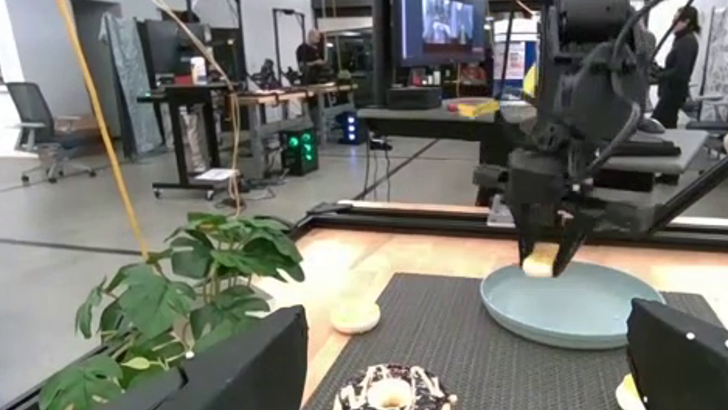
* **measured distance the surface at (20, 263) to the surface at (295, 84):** 2.65 metres
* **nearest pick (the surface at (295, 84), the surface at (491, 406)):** the surface at (491, 406)
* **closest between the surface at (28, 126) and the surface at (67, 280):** the surface at (67, 280)
